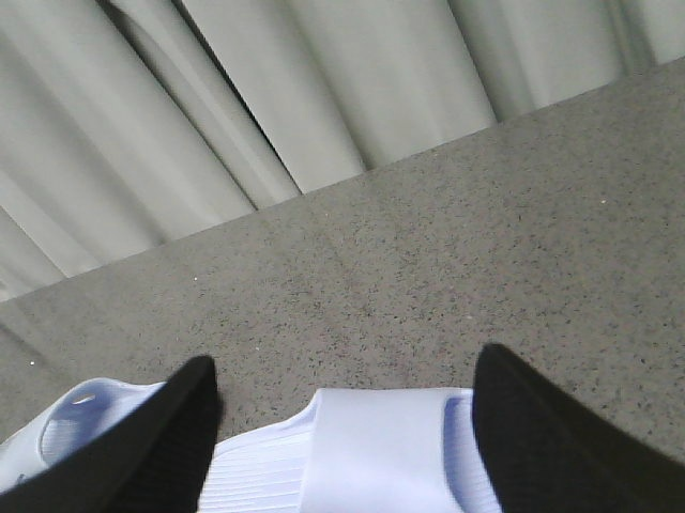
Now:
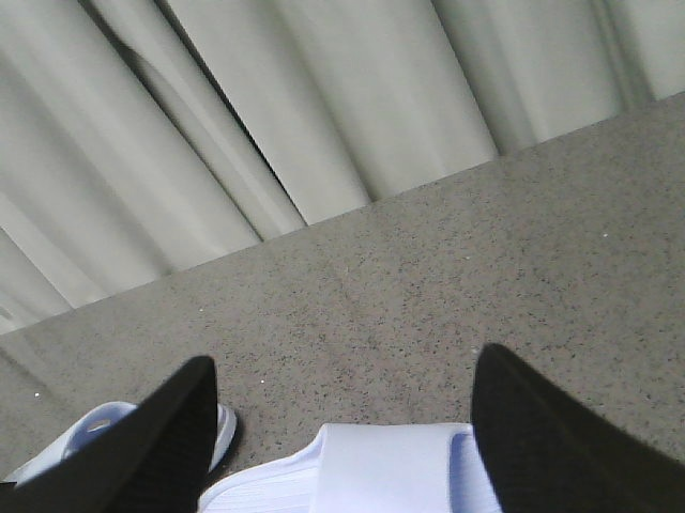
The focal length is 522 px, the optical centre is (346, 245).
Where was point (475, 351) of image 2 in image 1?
[470, 318]
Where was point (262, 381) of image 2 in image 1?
[257, 348]
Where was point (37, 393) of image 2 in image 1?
[32, 362]
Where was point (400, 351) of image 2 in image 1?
[395, 318]
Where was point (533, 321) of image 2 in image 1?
[529, 287]
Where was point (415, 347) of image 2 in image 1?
[410, 314]
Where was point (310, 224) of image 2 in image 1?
[305, 193]
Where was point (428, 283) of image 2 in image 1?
[424, 251]
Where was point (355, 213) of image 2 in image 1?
[351, 181]
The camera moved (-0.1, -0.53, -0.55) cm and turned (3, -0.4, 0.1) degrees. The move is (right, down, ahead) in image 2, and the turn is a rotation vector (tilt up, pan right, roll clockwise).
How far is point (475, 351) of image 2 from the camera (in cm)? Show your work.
Match in image 1: (470, 318)
Lens distortion: small
With the camera's turn undone = (470, 318) rotated by (-3, 0.4, -0.1) degrees = (475, 346)
Disparity in y = 346 - 351 = -5 px, too small to triangulate
Depth ≈ 40.0 cm
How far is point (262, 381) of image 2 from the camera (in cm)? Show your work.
Match in image 1: (257, 348)
Lens distortion: small
With the camera's turn undone = (257, 348) rotated by (-3, 0.4, -0.1) degrees = (260, 377)
Disparity in y = 377 - 381 = -4 px, too small to triangulate
Depth ≈ 49.2 cm
